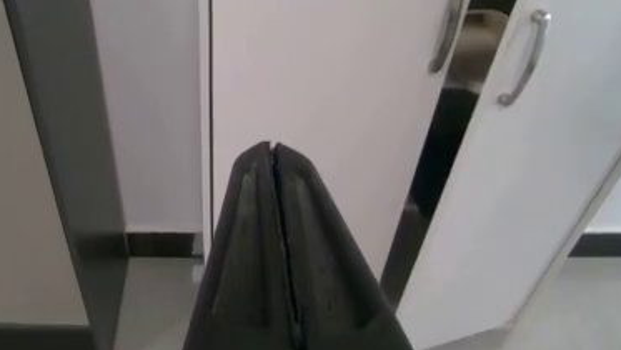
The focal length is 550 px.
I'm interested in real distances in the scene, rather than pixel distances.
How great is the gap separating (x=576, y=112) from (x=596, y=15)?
0.337 feet

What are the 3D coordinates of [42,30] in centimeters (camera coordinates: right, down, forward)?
(-25.7, -13.9, 49.2)

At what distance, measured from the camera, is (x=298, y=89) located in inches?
20.27

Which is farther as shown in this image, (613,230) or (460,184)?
(613,230)

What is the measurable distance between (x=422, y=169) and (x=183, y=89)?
0.360 meters

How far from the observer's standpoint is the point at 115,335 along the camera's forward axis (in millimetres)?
829

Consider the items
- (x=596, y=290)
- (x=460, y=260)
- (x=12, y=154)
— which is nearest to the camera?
(x=12, y=154)

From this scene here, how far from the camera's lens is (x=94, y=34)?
2.242ft

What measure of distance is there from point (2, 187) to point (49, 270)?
0.139 metres

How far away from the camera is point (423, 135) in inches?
22.53

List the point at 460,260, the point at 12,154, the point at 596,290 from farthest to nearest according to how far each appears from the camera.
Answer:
1. the point at 596,290
2. the point at 460,260
3. the point at 12,154

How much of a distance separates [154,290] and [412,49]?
61.0 cm

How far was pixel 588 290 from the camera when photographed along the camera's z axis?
1.038m

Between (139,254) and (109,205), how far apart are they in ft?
0.607

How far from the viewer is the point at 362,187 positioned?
60.6 cm

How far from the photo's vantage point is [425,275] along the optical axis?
2.385 ft

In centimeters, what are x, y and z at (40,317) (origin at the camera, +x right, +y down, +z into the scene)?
(-36.4, 19.3, 68.6)

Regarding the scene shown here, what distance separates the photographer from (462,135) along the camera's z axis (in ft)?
1.912

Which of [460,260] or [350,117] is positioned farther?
[460,260]

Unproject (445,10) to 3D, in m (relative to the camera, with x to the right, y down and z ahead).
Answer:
(0.113, -0.140, 0.489)

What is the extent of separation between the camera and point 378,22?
1.595 feet

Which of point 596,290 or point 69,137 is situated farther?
point 596,290

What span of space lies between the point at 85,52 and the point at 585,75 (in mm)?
547
